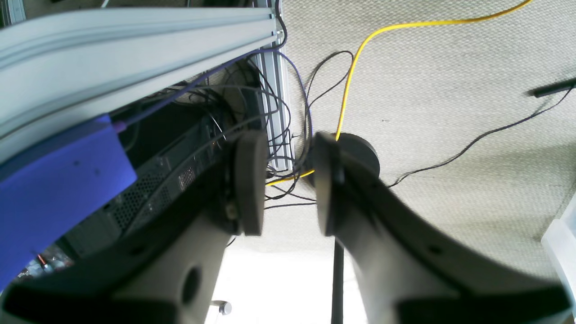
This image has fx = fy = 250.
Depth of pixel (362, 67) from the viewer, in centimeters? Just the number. 51.4
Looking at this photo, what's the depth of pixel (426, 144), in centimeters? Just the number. 57.1
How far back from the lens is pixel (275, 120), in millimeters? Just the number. 590
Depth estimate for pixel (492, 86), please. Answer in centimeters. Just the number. 48.3
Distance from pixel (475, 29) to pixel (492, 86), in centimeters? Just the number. 11.8
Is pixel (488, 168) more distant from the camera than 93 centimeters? No.
